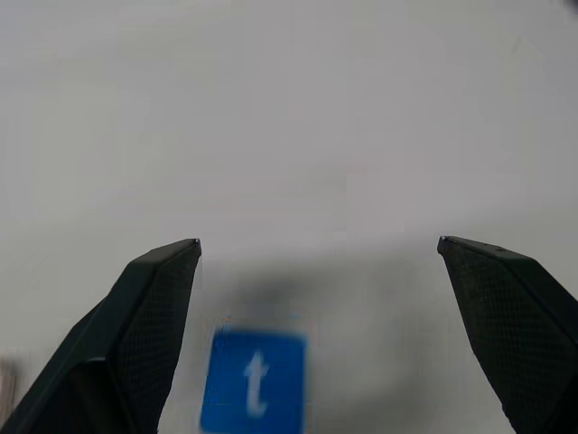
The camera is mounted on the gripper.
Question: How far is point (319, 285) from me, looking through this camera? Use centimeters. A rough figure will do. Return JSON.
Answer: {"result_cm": 12}

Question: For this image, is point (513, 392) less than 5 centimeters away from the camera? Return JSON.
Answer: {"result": false}

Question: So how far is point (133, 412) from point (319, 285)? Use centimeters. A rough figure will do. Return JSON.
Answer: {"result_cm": 7}

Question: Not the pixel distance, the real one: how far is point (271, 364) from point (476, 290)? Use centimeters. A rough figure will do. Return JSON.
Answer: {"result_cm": 6}

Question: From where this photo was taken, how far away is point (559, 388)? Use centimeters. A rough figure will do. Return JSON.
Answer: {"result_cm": 6}

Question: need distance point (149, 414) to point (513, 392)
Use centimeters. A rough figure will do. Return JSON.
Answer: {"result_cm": 7}

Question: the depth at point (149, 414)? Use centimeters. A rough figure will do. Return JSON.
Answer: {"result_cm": 7}

